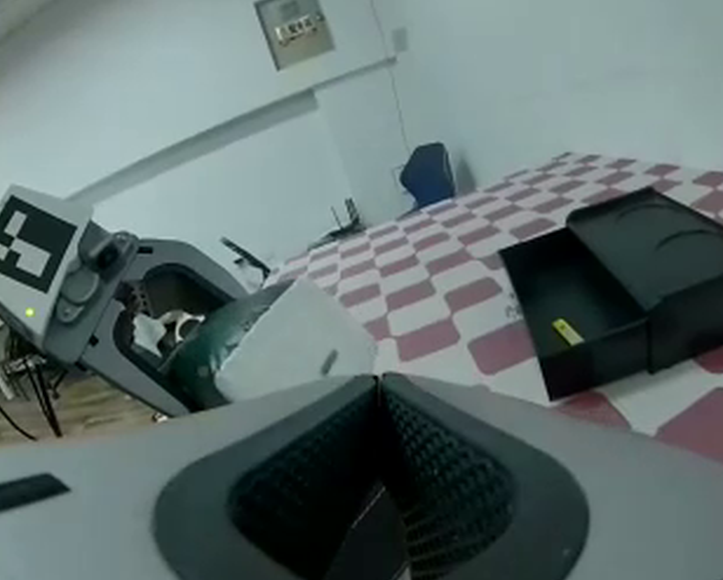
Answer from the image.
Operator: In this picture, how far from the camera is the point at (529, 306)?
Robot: 0.444 m
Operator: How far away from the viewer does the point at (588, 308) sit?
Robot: 0.390 m
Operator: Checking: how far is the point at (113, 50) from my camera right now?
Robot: 2.101 m
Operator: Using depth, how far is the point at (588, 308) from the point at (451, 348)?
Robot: 0.175 m
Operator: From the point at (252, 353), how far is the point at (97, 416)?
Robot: 2.801 m
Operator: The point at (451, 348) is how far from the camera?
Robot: 0.450 m
